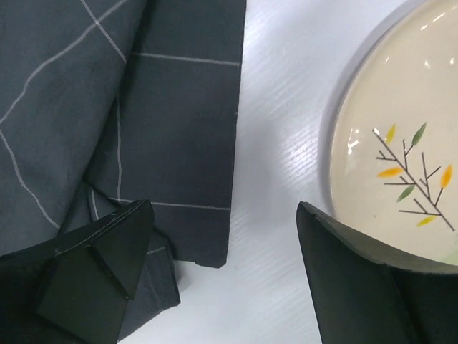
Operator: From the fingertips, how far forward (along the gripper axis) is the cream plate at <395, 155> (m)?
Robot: 0.042m
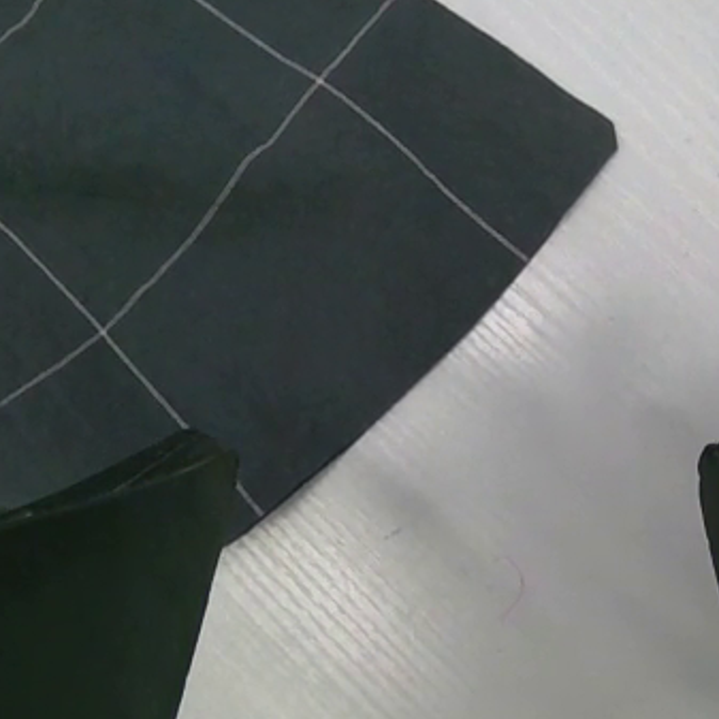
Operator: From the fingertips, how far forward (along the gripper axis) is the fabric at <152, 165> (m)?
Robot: 0.103m
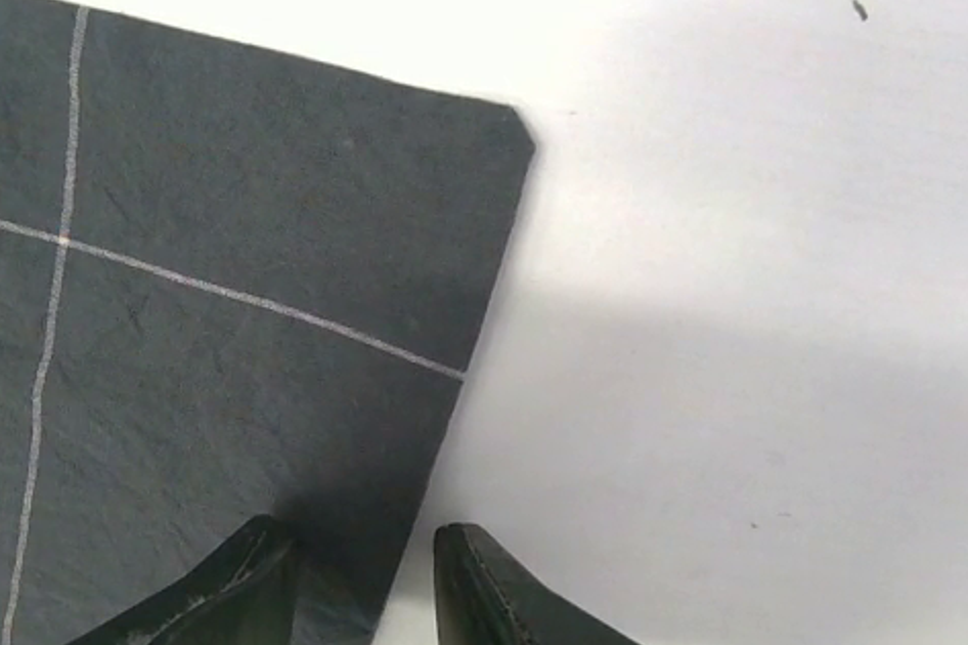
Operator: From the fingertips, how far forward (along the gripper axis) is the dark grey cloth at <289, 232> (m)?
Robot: 0.030m
